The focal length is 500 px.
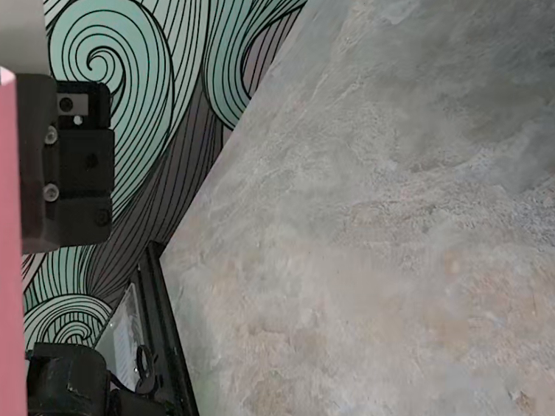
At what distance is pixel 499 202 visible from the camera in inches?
12.15

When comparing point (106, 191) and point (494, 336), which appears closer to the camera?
point (106, 191)

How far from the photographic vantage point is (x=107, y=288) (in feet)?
2.467

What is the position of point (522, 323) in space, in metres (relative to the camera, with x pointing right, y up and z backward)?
(0.111, -0.051, -0.271)

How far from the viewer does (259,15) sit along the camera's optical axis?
663 millimetres

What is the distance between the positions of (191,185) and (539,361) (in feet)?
1.770

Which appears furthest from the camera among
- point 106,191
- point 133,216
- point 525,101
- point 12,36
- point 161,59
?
point 133,216

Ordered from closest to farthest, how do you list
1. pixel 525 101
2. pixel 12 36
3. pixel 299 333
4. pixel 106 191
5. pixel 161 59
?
pixel 12 36 → pixel 106 191 → pixel 525 101 → pixel 299 333 → pixel 161 59

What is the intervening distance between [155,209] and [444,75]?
0.458 m

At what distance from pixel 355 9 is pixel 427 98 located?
0.547ft

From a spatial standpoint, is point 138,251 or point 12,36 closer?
point 12,36

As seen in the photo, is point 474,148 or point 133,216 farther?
point 133,216

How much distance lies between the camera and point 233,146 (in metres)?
0.629

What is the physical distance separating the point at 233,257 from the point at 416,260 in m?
0.225

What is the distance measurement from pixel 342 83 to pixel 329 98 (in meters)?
0.016

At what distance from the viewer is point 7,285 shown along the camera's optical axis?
8.6cm

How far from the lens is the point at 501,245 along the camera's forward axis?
0.975 feet

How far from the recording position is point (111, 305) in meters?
0.770

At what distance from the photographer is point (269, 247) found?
476 mm

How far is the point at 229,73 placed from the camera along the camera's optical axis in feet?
2.235

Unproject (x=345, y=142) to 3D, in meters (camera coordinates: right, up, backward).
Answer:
(0.052, 0.051, -0.445)

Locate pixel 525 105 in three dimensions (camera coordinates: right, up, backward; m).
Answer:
(0.132, 0.054, -0.322)

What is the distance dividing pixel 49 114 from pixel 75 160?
0.027 meters
